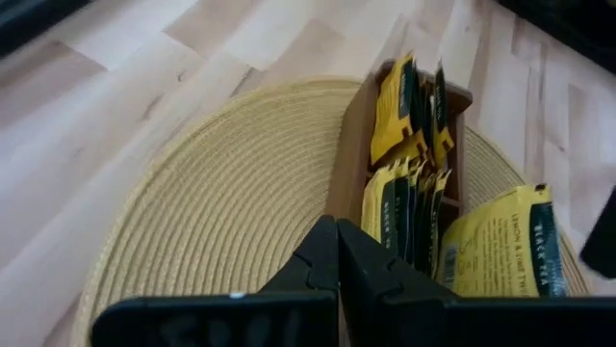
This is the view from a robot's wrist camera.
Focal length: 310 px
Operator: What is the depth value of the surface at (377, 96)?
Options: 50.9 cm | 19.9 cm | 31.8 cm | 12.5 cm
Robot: 19.9 cm
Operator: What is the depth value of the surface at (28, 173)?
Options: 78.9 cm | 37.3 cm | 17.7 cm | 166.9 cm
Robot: 17.7 cm
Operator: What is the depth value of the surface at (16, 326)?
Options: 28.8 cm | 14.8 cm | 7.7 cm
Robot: 14.8 cm
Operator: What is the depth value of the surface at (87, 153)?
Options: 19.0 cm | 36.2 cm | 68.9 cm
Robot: 19.0 cm
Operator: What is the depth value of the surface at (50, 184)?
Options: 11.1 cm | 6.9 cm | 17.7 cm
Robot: 17.7 cm
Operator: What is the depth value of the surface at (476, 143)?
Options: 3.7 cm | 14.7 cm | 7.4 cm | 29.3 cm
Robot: 29.3 cm
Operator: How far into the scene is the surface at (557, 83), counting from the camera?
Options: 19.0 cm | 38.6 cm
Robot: 38.6 cm
